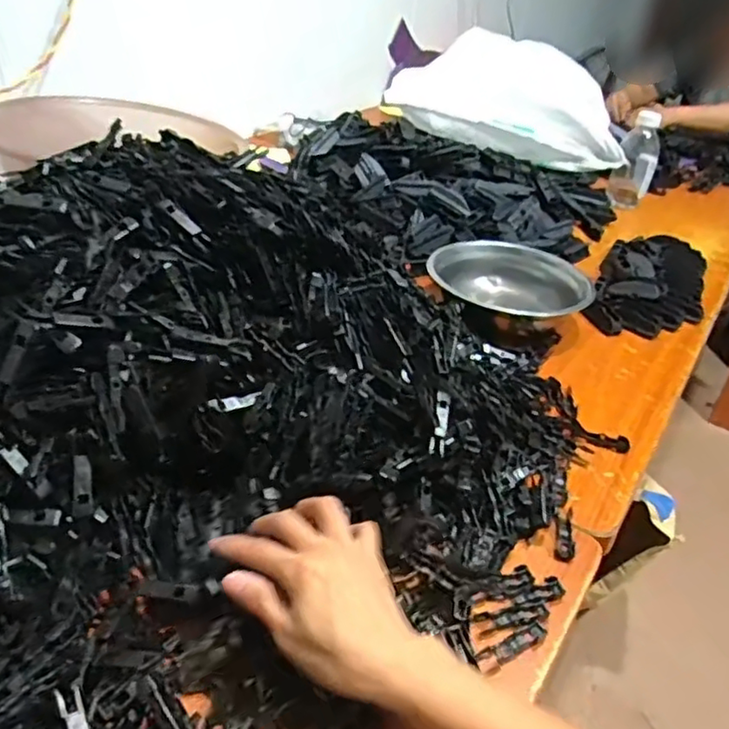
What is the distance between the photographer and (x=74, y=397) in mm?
392

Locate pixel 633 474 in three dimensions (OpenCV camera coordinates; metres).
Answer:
(0.249, 0.102, 0.590)

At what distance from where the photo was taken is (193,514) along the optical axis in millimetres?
459

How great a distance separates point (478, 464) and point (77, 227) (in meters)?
0.352

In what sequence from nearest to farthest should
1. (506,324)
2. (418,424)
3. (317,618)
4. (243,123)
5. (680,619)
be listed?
(317,618), (418,424), (506,324), (680,619), (243,123)

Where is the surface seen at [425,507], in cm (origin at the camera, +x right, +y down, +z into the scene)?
(4.7, 10.9, 48.7)

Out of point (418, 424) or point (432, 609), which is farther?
point (418, 424)

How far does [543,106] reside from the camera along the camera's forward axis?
1204mm

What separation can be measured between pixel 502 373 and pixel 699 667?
2.809 ft

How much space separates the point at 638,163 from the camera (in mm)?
1232

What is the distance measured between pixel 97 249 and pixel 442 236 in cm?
60.2

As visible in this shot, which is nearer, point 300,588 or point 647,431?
point 300,588

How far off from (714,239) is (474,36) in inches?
26.80

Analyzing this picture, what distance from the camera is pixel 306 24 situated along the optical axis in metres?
1.736

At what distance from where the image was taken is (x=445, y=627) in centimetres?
42.8

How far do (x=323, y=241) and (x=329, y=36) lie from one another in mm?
1443

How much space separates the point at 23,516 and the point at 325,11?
1697 millimetres

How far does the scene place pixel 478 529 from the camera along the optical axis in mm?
494

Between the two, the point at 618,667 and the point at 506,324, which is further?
the point at 618,667

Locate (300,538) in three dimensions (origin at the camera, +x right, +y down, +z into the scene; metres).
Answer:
(-0.040, 0.109, 0.400)

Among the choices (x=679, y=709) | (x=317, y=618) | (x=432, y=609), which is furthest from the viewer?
(x=679, y=709)

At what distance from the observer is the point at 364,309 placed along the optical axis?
1.761ft

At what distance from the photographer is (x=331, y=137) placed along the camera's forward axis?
3.747 feet
